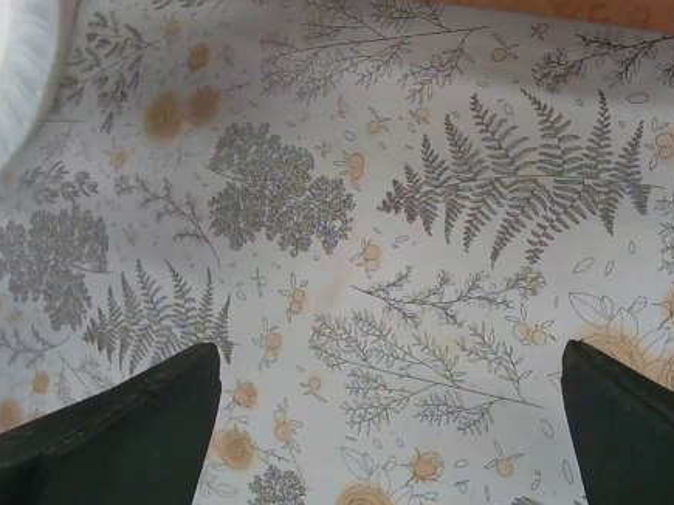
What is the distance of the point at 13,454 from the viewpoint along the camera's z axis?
0.273 ft

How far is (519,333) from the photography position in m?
0.330

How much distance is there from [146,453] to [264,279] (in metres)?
0.317

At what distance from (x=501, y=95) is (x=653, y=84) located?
8.1cm

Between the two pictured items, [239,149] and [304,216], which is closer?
[304,216]

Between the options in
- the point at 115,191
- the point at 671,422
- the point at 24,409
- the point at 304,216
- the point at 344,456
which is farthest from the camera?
the point at 24,409

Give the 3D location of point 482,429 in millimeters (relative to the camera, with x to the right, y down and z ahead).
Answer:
(83, 101, 336)

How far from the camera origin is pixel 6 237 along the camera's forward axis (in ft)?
1.895

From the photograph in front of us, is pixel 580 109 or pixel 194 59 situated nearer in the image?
pixel 580 109

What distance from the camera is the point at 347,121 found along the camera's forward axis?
1.308 ft

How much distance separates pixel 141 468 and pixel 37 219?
50.8 centimetres

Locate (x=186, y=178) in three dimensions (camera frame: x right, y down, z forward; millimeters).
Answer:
(-110, -54, 468)

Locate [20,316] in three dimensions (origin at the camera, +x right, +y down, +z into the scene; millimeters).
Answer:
(-277, 57, 559)

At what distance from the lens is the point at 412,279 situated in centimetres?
36.6

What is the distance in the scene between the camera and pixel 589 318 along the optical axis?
0.311 meters

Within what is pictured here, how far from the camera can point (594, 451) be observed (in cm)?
11.9

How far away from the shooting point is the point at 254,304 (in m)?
0.426

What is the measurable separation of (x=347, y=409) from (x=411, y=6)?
0.255 m

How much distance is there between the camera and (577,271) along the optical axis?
0.316m

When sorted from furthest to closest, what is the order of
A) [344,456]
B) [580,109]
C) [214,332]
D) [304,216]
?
[214,332], [304,216], [344,456], [580,109]

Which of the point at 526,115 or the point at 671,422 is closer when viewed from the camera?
the point at 671,422

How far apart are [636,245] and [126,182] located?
381 millimetres

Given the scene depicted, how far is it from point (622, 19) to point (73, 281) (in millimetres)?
450
